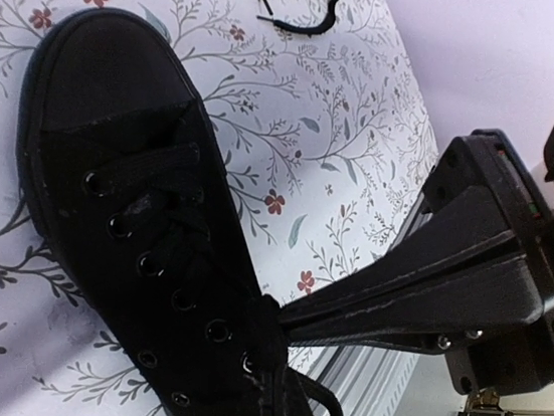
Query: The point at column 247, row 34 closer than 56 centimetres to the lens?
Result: Yes.
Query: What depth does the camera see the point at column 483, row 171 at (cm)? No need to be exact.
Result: The depth is 10 centimetres.
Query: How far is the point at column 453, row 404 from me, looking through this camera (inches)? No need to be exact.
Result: It's about 22 inches away.
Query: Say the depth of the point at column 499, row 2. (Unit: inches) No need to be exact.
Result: Close to 17 inches.
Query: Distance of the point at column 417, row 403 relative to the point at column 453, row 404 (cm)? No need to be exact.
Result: 28 centimetres or so.
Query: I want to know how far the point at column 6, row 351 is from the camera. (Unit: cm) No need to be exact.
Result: 10 centimetres.
